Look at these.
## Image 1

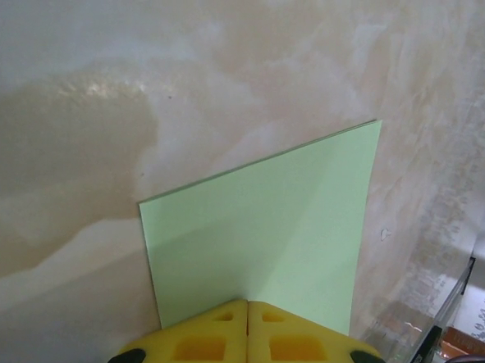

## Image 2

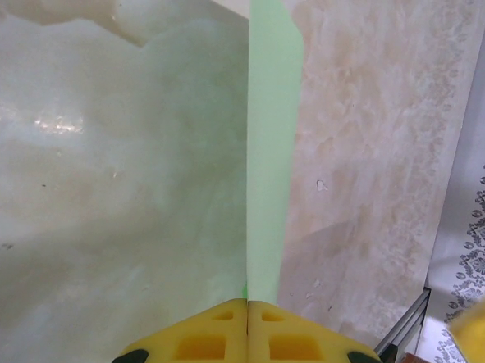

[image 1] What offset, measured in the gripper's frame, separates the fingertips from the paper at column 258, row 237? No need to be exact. 0 inches right, 1 inch up, 0 inches forward
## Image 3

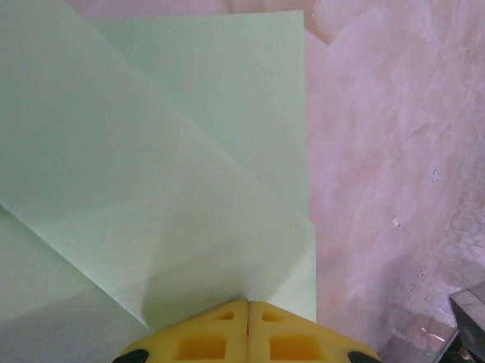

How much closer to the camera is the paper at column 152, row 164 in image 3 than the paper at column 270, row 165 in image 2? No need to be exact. 4 inches
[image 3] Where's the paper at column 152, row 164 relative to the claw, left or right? left
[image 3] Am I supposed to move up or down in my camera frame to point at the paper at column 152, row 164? up
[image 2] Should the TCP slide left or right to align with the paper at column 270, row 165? right
